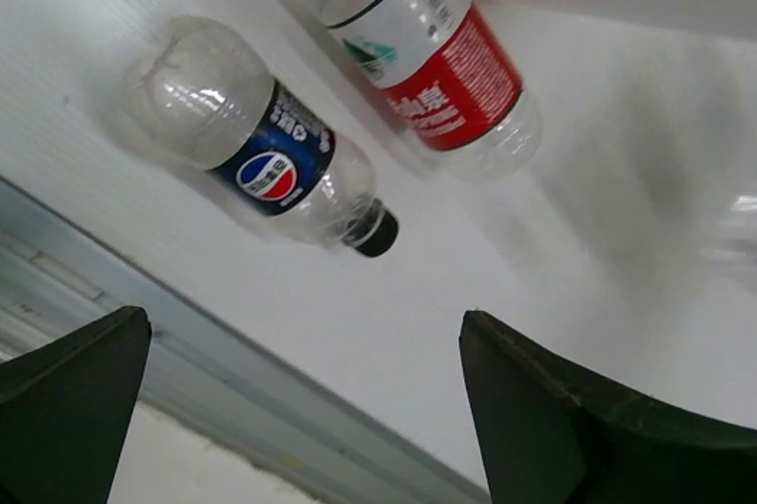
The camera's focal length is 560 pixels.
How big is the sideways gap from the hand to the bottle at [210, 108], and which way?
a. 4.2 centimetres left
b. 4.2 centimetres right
a

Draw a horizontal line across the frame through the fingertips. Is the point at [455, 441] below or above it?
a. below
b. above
a

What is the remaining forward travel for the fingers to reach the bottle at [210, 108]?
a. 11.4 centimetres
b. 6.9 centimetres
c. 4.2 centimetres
a

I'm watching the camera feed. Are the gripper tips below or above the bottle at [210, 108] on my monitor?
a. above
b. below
b

